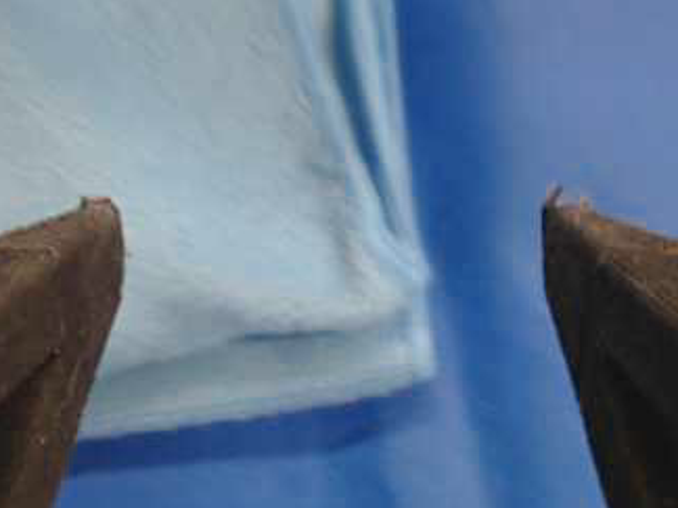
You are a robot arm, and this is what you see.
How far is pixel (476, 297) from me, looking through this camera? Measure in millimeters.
It's 271 mm away.
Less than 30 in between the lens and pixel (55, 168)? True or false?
true
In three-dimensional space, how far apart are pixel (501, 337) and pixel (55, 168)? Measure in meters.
They're about 0.096 m apart.
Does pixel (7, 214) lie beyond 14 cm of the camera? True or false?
true
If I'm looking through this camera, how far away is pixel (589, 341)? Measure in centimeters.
Close to 14.6 cm.
